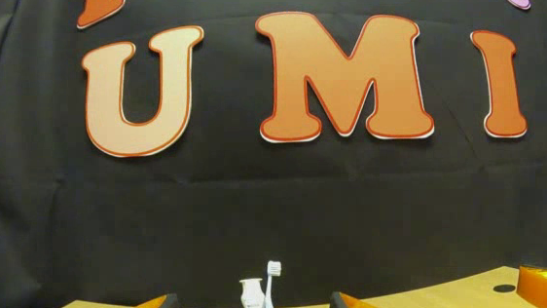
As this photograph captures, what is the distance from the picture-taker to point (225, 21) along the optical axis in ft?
2.34

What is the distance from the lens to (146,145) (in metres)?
0.66

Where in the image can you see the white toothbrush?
[272,292]

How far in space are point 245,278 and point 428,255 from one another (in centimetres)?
44.0

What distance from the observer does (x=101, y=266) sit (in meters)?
0.62

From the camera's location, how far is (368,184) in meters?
0.67

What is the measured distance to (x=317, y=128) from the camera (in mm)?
674

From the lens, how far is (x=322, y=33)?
2.313 ft

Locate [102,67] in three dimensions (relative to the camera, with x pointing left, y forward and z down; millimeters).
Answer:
(433, 687, -259)

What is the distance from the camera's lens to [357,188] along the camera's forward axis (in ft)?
2.21

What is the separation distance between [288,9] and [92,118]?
0.58m

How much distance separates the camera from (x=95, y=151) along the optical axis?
663 mm

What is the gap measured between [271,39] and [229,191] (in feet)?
1.37

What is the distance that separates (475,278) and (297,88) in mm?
771

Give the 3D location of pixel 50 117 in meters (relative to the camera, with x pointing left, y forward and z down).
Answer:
(0.587, 0.666, -0.121)
